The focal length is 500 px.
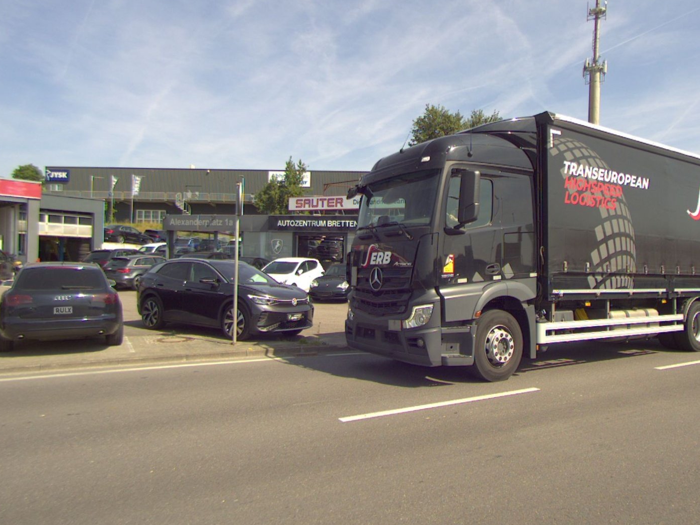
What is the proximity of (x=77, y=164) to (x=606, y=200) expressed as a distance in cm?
8096

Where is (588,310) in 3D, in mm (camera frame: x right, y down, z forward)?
(4243, 822, 8562)

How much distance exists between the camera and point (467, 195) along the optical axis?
6.97m

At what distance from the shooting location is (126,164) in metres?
74.4

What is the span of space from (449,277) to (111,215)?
3036 inches

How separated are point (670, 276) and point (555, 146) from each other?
151 inches

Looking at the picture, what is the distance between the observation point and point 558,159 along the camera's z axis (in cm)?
774

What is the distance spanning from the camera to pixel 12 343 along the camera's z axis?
8.94 m

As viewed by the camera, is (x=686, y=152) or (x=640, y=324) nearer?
(x=640, y=324)

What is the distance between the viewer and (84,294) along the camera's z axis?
838cm

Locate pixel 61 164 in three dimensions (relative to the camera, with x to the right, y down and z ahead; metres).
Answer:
(-42.22, -13.75, 75.36)

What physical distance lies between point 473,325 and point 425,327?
2.76 feet

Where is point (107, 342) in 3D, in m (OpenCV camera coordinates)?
(-4.34, 1.38, 9.19)

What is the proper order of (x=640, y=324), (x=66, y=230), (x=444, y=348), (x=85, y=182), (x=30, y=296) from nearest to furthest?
(x=444, y=348) → (x=30, y=296) → (x=640, y=324) → (x=66, y=230) → (x=85, y=182)

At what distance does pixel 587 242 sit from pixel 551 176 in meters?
1.25

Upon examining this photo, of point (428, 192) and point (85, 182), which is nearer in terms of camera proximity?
point (428, 192)

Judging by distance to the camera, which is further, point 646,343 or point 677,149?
point 646,343

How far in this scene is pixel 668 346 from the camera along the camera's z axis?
982cm

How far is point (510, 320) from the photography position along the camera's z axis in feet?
23.4

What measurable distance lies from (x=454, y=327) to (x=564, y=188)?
122 inches

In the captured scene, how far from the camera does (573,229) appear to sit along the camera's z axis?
7.77 meters

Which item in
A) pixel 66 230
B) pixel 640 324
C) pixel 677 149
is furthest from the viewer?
pixel 66 230

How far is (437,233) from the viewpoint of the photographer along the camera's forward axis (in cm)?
705
